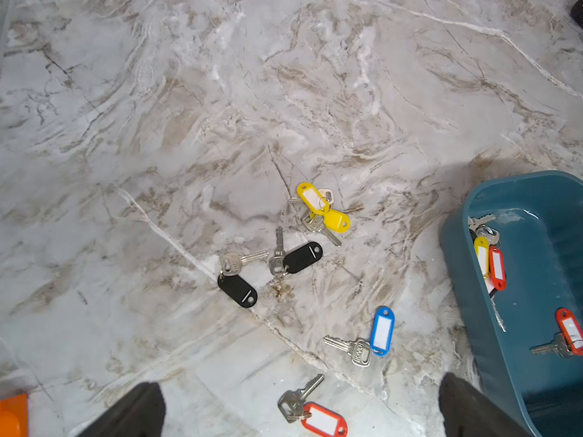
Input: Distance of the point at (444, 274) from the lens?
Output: I'd estimate 33 centimeters.
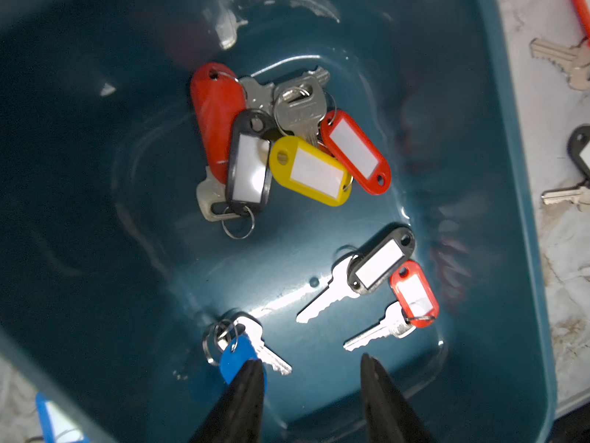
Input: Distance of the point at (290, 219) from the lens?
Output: I'd estimate 14 centimeters.
